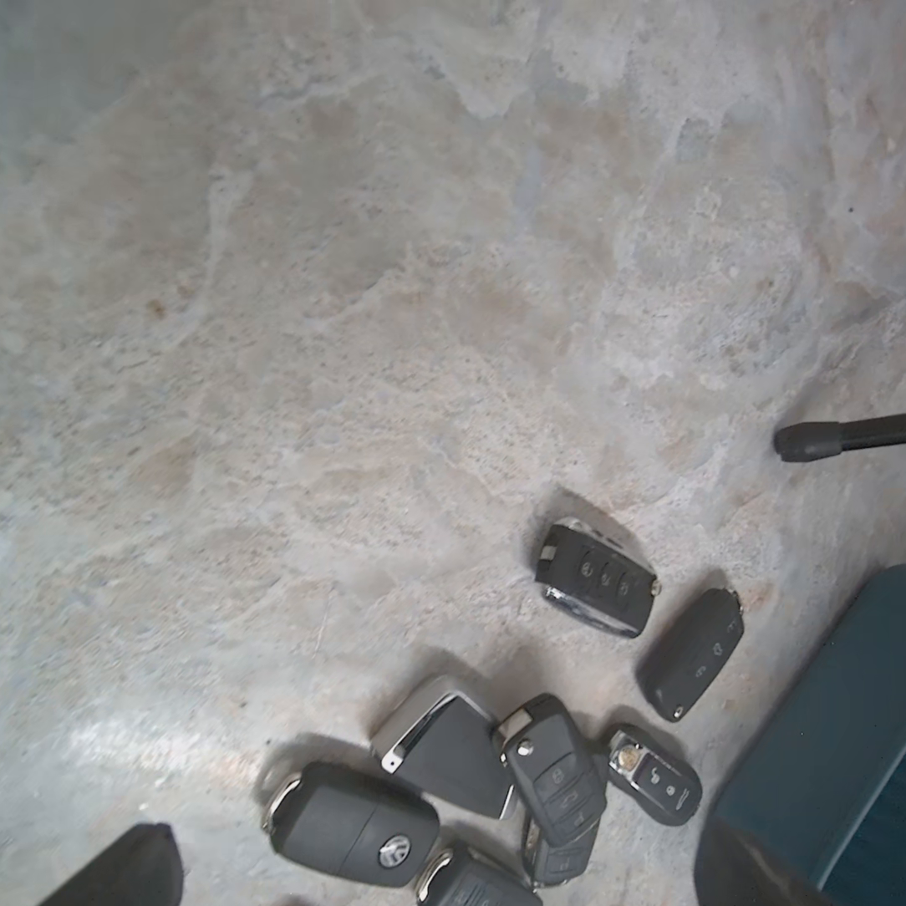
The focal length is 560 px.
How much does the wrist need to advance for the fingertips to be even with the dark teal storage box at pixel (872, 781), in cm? 13.0cm.
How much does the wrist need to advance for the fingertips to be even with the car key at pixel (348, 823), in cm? 7.0cm.
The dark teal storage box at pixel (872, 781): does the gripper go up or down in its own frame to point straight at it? Go down.
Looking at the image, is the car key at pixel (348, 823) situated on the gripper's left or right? Left, I think.
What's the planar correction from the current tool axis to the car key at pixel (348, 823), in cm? Shift 3.3cm left and 8.9cm down.
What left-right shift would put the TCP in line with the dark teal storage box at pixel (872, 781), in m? Approximately 0.212m right.
